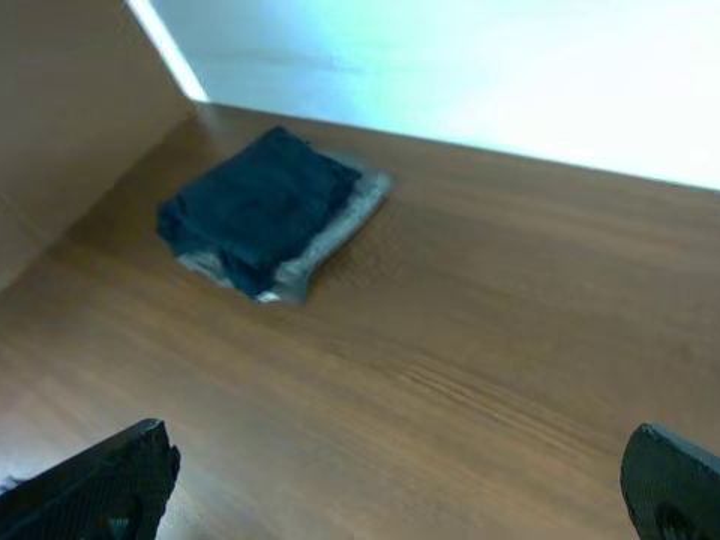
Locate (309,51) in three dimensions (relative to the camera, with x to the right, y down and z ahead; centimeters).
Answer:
(-8.5, -37.8, 84.9)

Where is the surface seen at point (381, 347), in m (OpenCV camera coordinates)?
(0.029, 0.099, 0.627)

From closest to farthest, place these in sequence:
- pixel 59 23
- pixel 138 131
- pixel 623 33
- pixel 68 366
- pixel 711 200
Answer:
pixel 623 33, pixel 711 200, pixel 68 366, pixel 59 23, pixel 138 131

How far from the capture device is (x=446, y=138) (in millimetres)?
833

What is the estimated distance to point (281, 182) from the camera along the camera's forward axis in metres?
0.777

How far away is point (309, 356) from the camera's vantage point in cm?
64.9

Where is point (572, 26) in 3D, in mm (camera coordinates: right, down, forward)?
(259, -298, 571)

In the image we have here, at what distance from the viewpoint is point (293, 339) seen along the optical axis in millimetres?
673

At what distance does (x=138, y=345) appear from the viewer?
741 mm

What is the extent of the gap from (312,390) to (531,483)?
10.90 inches

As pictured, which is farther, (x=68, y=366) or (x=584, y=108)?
(x=68, y=366)

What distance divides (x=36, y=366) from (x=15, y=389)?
1.53 inches

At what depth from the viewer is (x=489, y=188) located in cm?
74.2

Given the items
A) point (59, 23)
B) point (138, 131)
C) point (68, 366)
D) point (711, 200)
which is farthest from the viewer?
point (138, 131)

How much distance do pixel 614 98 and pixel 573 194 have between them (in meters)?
0.141

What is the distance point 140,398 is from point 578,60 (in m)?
0.730

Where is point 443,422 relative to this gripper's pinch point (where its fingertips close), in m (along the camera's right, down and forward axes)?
(0.088, 0.138, 0.451)

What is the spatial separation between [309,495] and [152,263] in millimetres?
497

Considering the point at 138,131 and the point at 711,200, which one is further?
the point at 138,131

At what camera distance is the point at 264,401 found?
626 millimetres

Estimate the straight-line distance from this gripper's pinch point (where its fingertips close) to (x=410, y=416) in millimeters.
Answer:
489

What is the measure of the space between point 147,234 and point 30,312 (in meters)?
0.222

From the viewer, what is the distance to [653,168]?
0.658 m

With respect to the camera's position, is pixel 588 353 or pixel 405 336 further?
pixel 405 336

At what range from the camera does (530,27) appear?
0.601m

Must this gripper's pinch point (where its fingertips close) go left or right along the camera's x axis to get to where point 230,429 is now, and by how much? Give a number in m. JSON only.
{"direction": "left", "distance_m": 0.166}

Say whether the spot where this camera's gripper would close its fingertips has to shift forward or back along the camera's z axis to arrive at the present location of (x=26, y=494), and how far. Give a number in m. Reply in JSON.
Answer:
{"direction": "back", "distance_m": 0.027}
